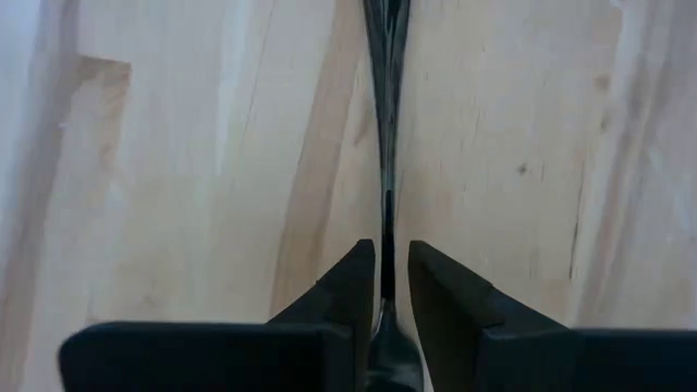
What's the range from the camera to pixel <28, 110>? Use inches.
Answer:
5.7 in.
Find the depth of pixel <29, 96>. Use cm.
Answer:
14.5 cm.
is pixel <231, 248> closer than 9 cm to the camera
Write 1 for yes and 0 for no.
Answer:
0
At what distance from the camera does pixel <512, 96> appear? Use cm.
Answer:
13.2 cm.
